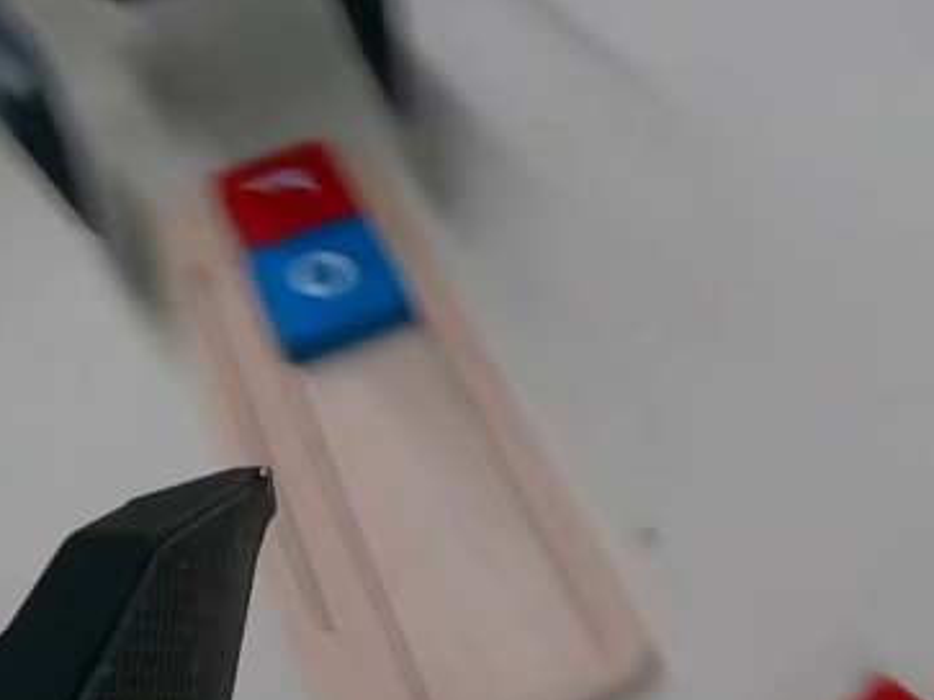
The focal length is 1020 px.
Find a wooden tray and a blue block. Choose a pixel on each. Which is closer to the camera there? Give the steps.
Wooden tray: at (456, 608), depth: about 20.3 cm
Blue block: at (330, 289), depth: about 24.4 cm
Comparison: 20.3 < 24.4
Closer to the camera: wooden tray
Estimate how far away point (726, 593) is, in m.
0.206
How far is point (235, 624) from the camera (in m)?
0.091
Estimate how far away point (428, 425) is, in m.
0.227
